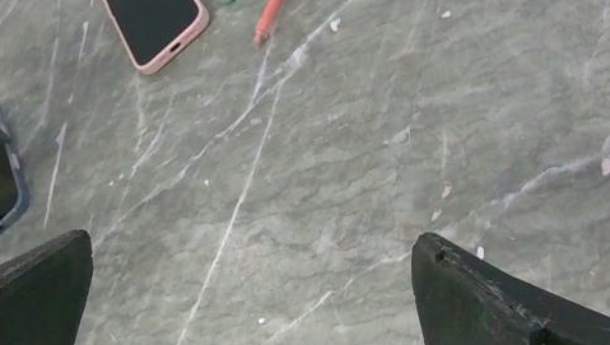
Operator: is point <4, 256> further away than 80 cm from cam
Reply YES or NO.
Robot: NO
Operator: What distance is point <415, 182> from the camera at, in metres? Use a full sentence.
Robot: From where the picture was taken, point <415, 182> is about 0.316 m away.
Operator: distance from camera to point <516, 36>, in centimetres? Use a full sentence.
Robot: In camera coordinates, point <516, 36> has a depth of 32.4 cm.
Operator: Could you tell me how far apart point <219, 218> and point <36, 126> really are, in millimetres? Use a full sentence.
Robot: The Euclidean distance from point <219, 218> to point <36, 126> measures 247 mm.
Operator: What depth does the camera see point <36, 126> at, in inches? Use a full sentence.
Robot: From where the picture was taken, point <36, 126> is about 19.7 in away.
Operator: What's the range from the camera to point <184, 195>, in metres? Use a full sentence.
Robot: Point <184, 195> lies at roughly 0.388 m from the camera.
